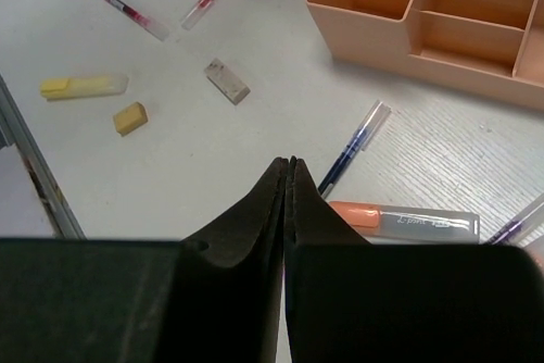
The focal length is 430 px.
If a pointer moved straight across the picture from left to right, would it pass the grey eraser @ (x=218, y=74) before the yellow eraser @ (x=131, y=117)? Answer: no
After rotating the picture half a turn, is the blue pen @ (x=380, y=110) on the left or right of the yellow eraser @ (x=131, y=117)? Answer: left
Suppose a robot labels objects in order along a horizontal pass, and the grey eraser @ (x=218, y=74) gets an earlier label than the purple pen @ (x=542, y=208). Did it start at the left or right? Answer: left
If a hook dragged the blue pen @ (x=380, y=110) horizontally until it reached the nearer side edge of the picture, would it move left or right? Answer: right
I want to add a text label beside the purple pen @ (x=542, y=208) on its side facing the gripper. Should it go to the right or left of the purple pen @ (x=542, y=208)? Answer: left
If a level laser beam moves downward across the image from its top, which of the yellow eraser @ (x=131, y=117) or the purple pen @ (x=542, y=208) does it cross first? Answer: the yellow eraser
